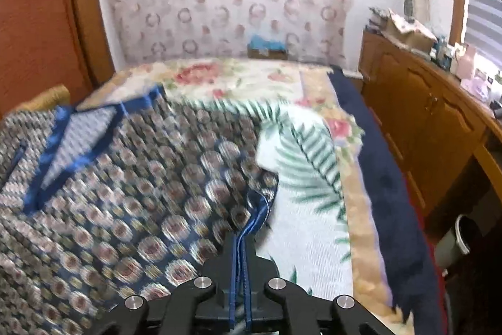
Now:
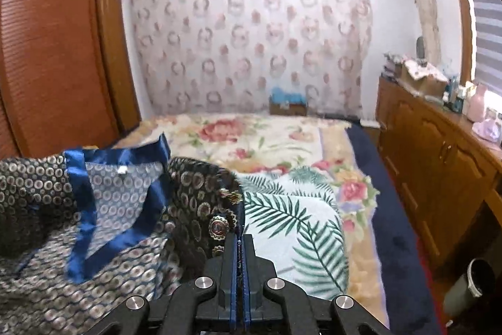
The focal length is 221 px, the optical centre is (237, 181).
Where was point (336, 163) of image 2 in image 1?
[317, 101]
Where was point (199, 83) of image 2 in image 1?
[175, 33]
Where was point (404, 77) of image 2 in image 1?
[390, 30]
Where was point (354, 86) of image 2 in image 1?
[336, 36]
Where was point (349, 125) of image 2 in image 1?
[331, 71]
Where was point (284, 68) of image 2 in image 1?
[264, 15]
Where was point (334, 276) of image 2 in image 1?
[330, 180]
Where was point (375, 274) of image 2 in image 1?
[366, 212]
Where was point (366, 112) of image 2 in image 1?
[349, 62]
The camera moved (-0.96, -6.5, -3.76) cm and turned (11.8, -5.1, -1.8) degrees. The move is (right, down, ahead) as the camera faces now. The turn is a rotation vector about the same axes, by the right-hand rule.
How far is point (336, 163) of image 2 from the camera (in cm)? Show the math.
In image 1: (317, 101)
Lens distortion: too large to triangulate
Depth by eye ≈ 88.8 cm
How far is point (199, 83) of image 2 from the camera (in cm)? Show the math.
In image 1: (175, 33)
Lens distortion: too large to triangulate
Depth by eye ≈ 200.2 cm
